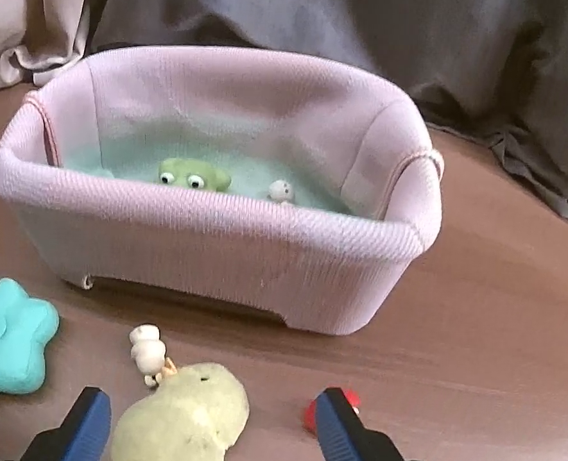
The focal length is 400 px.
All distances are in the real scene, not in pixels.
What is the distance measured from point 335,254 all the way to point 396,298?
12.8 centimetres

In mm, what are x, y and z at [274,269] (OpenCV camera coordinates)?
(-4, 18, 181)

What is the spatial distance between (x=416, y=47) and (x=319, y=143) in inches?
9.15

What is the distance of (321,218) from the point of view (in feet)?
0.506

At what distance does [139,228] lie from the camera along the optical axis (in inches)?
6.34

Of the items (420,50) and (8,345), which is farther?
(420,50)

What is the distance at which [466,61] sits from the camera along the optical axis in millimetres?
371

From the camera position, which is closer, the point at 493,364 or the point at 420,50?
the point at 493,364

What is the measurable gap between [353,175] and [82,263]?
17.3 centimetres

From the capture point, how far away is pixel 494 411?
0.212 meters

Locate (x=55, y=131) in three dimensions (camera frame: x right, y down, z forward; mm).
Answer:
(-136, -66, 208)

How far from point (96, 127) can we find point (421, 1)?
338mm

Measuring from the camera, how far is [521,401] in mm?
218

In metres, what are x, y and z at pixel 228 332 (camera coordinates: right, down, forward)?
(-0.033, 0.061, 0.230)

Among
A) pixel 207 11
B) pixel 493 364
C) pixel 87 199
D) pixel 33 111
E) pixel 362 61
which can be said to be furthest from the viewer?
pixel 362 61

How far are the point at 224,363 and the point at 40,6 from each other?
1.614 feet

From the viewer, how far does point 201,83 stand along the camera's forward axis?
0.253m

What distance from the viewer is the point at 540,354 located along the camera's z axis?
248 mm

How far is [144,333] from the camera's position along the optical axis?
0.660 feet

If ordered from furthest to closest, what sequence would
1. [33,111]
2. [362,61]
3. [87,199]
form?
[362,61], [33,111], [87,199]

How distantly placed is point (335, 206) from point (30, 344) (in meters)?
0.214

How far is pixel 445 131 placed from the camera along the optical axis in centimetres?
46.1
